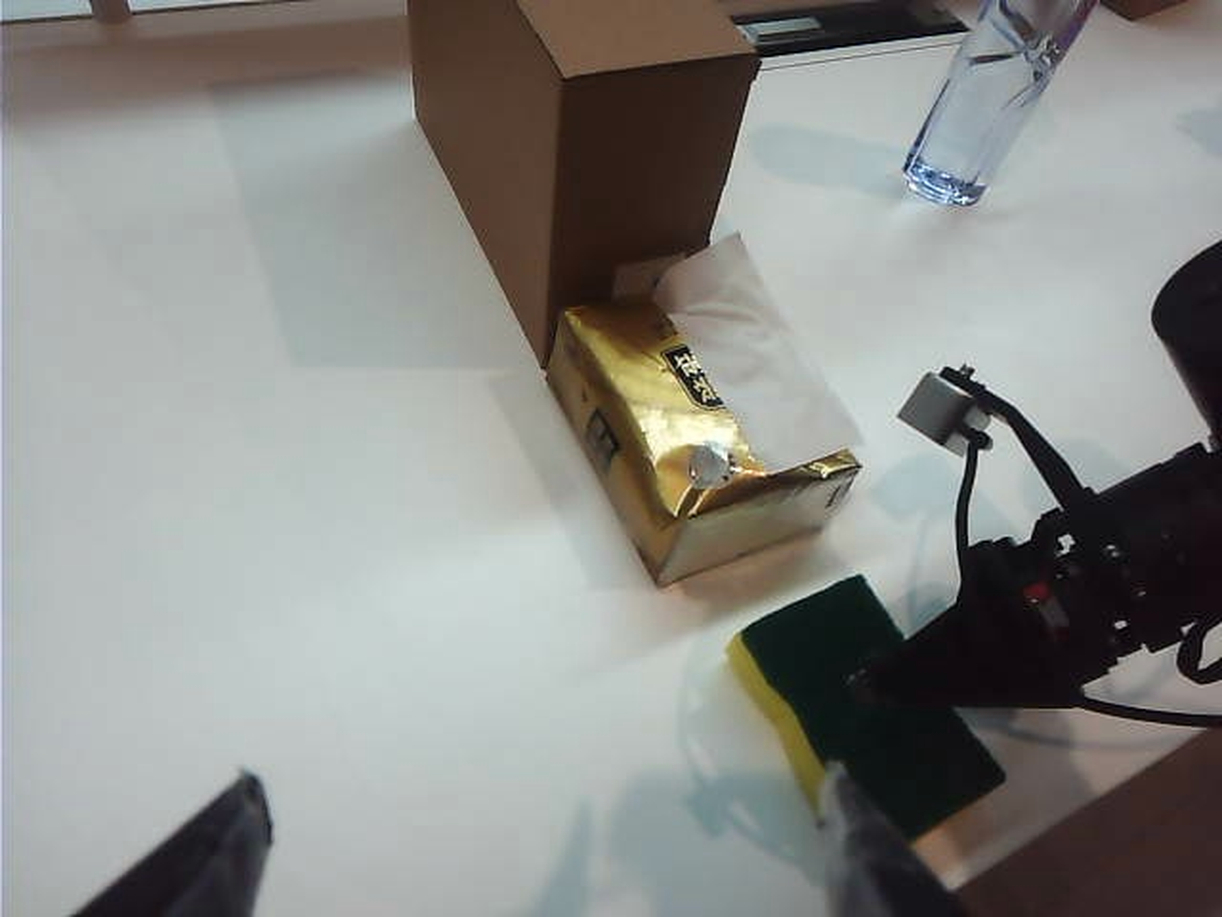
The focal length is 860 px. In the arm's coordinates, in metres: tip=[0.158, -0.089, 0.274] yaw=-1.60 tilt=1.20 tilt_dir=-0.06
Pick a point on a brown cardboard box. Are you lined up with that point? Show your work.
Brown cardboard box: pixel (579, 119)
Going straight down, the gripper lands: below the picture
Gap right in the picture ≈ -0.007 m
Gap up in the picture ≈ 0.302 m
Picture right, in the arm's axes = (cos(yaw), sin(yaw)) = (cos(-1.60), sin(-1.60)) = (-0.029, -1.000)
Picture up, in the arm's axes = (-sin(yaw), cos(yaw)) = (1.000, -0.029)
Move = gap right × picture right + gap up × picture up = -0.007 × (-0.029, -1.000) + 0.302 × (1.000, -0.029) = (0.302, -0.002) m
New position = tip + move = (0.158, -0.089) + (0.302, -0.002) = (0.460, -0.091) m
Distance to move = √(0.302² + (-0.002)²) = 0.302 m
Lined up (within 0.02 m)? 0.302 ≥ 0.02, so no
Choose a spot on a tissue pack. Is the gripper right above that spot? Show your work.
Tissue pack: pixel (697, 501)
Going straight down, the gripper lands: below the picture
Gap right in the picture ≈ 0.057 m
Gap up in the picture ≈ 0.193 m
Picture right, in the arm's axes = (cos(yaw), sin(yaw)) = (cos(-1.60), sin(-1.60)) = (-0.029, -1.000)
Picture up, in the arm's axes = (-sin(yaw), cos(yaw)) = (1.000, -0.029)
Move = gap right × picture right + gap up × picture up = 0.057 × (-0.029, -1.000) + 0.193 × (1.000, -0.029) = (0.191, -0.063) m
New position = tip + move = (0.158, -0.089) + (0.191, -0.063) = (0.349, -0.152) m
Distance to move = √(0.191² + (-0.063)²) = 0.201 m
Lined up (within 0.02 m)? 0.201 ≥ 0.02, so no
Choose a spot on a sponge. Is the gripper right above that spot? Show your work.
Sponge: pixel (919, 763)
Going straight down, the gripper lands: below the picture
Gap right in the picture ≈ 0.151 m
Gap up in the picture ≈ 0.100 m
Picture right, in the arm's axes = (cos(yaw), sin(yaw)) = (cos(-1.60), sin(-1.60)) = (-0.029, -1.000)
Picture up, in the arm's axes = (-sin(yaw), cos(yaw)) = (1.000, -0.029)
Move = gap right × picture right + gap up × picture up = 0.151 × (-0.029, -1.000) + 0.100 × (1.000, -0.029) = (0.096, -0.154) m
New position = tip + move = (0.158, -0.089) + (0.096, -0.154) = (0.254, -0.243) m
Distance to move = √(0.096² + (-0.154)²) = 0.181 m
Lined up (within 0.02 m)? 0.181 ≥ 0.02, so no
